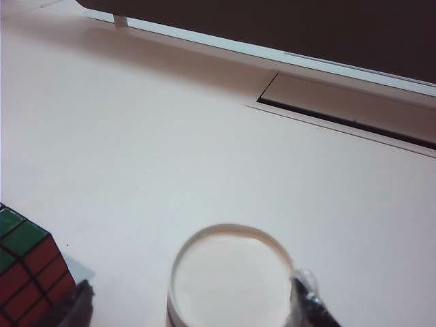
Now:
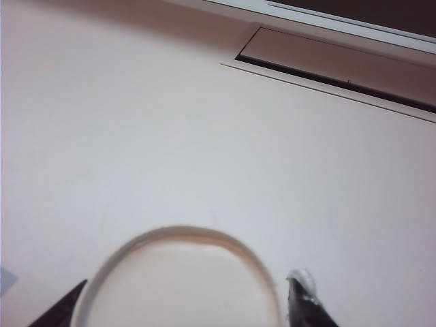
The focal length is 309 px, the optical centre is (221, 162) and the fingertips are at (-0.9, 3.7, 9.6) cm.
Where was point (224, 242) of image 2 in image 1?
[259, 236]
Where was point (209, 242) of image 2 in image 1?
[248, 236]
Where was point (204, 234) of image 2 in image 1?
[244, 230]
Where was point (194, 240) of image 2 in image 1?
[238, 234]
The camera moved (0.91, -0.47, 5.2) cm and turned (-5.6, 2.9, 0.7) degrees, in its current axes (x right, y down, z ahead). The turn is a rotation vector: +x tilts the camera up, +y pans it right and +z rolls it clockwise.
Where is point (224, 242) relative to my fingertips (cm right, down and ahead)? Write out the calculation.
Same point in image 1: (259, 236)
Lens distortion: small
Corrected for the turn = (259, 236) rotated by (5.6, -2.9, -0.7) degrees = (243, 204)
Parallax in y = 204 - 242 = -38 px
Pixels from centre = 204 - 162 = 42 px
Depth = (focal length × move down - pixels from centre × move ahead) / parallax = (309 × (-0.47) - 42 × 5.2) / (-38) = (-145.23 - 218.4) / (-38) = -363.63 / (-38) = 9.6 cm
Right of the camera = (x - centre x) × depth / focal length = (224 - 221) × 9.6 / 309 = 0.1 cm
Down from the camera = (y - centre y) × depth / focal length = (242 - 162) × 9.6 / 309 = 2.5 cm
From the fingertips = (right, down, depth) - fingertips = (0.1, 2.5, 9.6) - (-0.9, 3.7, 9.6) = (1.0, -1.2, 0.0) cm
Between the fingers? maybe
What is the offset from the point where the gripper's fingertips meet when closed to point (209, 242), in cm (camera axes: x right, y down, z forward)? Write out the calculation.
Same point in image 1: (248, 236)
Lens distortion: small
Corrected for the turn = (248, 236) rotated by (5.6, -2.9, -0.7) degrees = (233, 204)
Parallax in y = 204 - 242 = -38 px
Pixels from centre = 204 - 162 = 42 px
Depth = (focal length × move down - pixels from centre × move ahead) / parallax = (309 × (-0.47) - 42 × 5.2) / (-38) = (-145.23 - 218.4) / (-38) = -363.63 / (-38) = 9.6 cm
Right of the camera = (x - centre x) × depth / focal length = (209 - 221) × 9.6 / 309 = -0.4 cm
Down from the camera = (y - centre y) × depth / focal length = (242 - 162) × 9.6 / 309 = 2.5 cm
From the fingertips = (right, down, depth) - fingertips = (-0.4, 2.5, 9.6) - (-0.9, 3.7, 9.6) = (0.5, -1.2, 0.0) cm
Between the fingers? maybe
